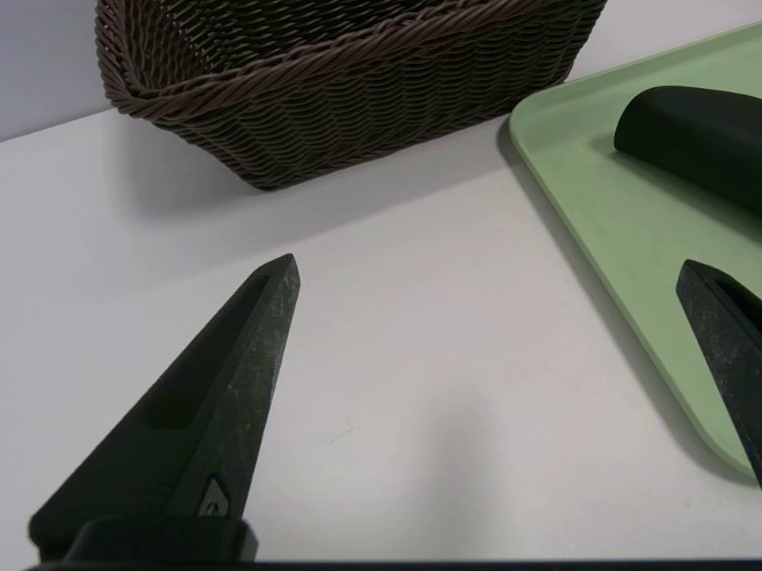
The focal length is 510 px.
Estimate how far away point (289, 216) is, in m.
0.326
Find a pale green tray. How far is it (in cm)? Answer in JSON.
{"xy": [647, 223], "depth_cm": 28.6}
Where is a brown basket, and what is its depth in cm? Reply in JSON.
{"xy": [301, 86], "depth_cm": 25.5}
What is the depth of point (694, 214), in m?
0.286
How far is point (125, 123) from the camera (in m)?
0.409
